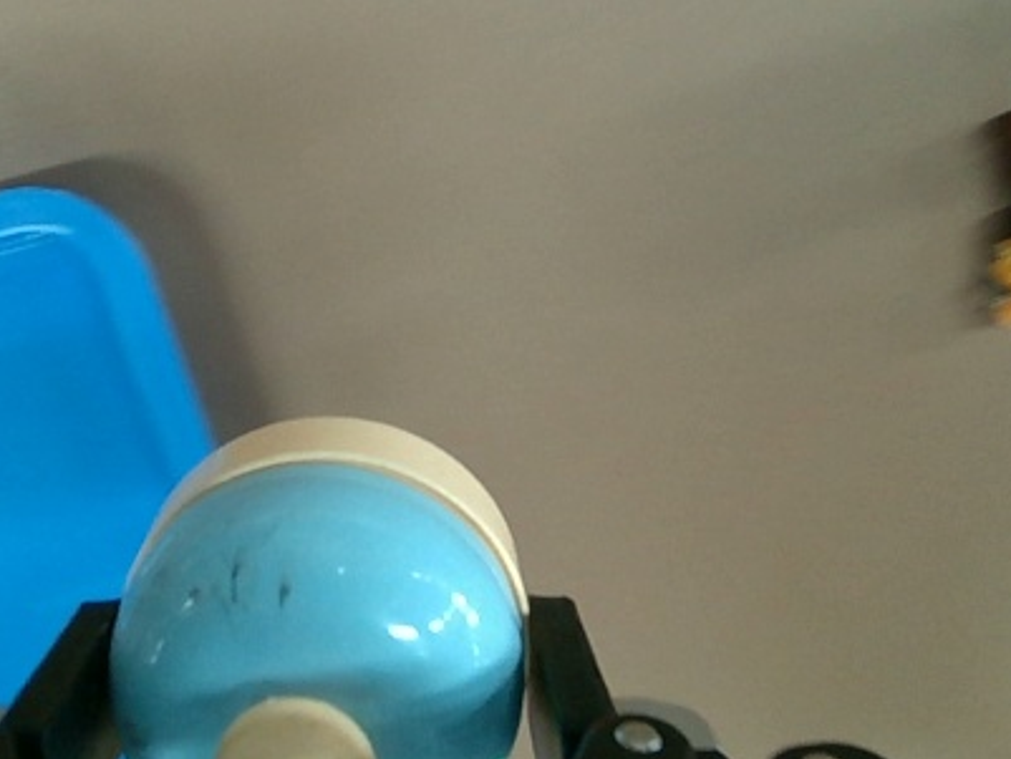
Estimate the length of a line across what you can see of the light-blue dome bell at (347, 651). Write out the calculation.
Real size ~ 5.6 cm
Edges: (112, 651), (525, 651)
Size in pixels = 525 - 112 = 413 px
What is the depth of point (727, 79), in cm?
33.2
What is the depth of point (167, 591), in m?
0.13
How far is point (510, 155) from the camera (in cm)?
33.8
